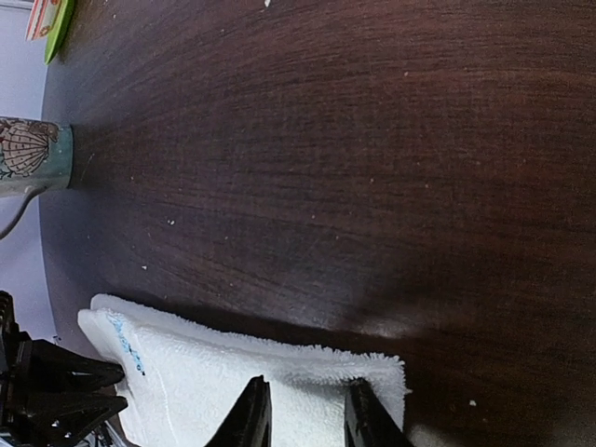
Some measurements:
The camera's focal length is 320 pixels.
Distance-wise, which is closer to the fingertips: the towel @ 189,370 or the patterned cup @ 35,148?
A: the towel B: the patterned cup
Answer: A
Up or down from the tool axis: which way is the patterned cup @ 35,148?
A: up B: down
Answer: A
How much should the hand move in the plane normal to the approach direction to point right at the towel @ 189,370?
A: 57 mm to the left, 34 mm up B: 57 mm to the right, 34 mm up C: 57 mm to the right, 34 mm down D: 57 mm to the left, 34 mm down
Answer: D
